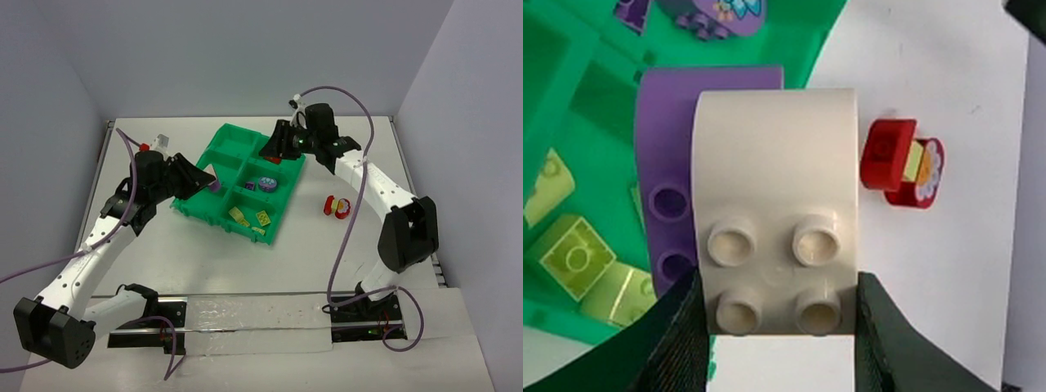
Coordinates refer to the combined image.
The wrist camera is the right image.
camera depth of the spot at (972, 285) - 28.4 in.
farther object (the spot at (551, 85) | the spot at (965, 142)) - The spot at (965, 142).
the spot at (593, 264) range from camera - 14.0 in.
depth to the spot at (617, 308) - 14.6 in.
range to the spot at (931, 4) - 24.2 in.
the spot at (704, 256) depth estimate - 5.2 in.
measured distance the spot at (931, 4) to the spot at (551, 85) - 17.2 in.
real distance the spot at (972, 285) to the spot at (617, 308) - 18.0 in.
